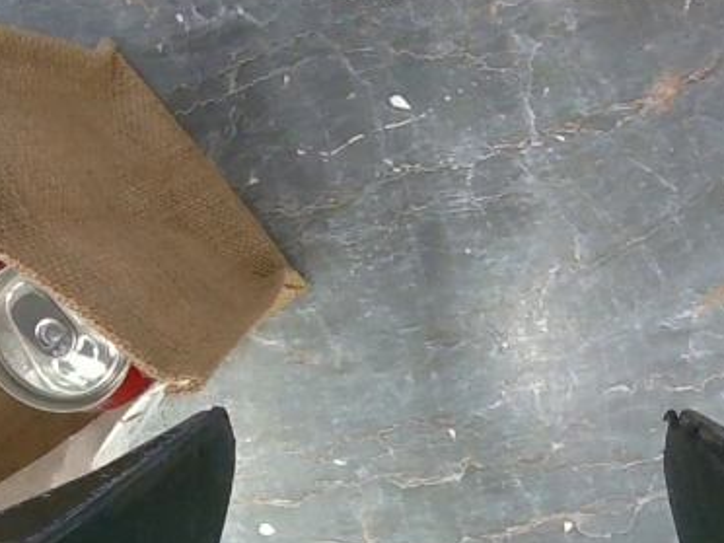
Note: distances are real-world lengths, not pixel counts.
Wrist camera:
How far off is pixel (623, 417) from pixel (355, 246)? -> The distance is about 158 mm.
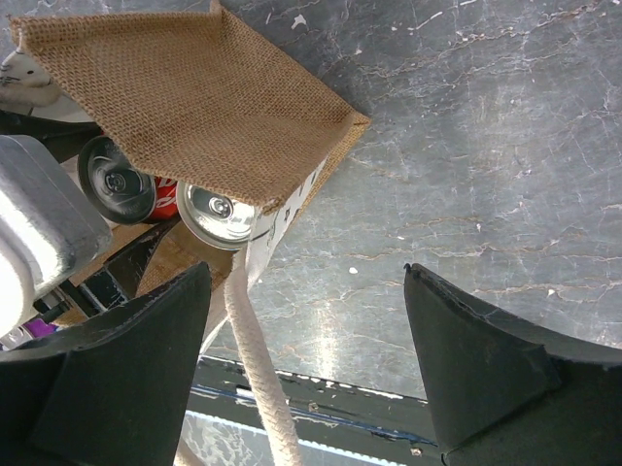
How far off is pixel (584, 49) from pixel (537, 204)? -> The distance is about 99 mm.
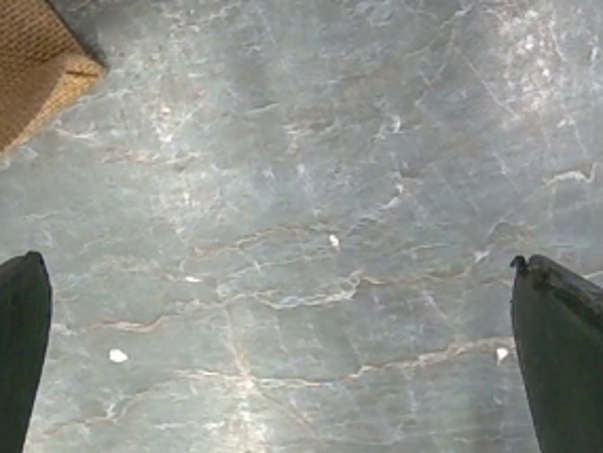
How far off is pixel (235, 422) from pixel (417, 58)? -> The distance is about 179 mm.
